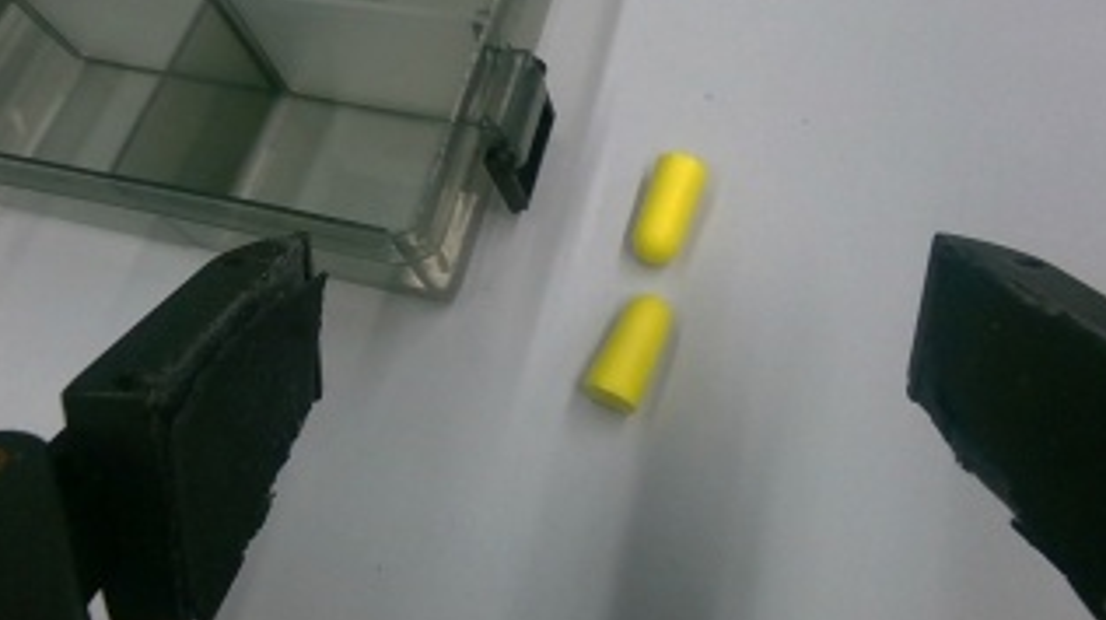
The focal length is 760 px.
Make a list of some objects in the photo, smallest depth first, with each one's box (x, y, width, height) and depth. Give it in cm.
- yellow foam earplug: [581, 294, 95, 119]; 15.6 cm
- yellow foam earplug: [634, 151, 73, 115]; 17.1 cm

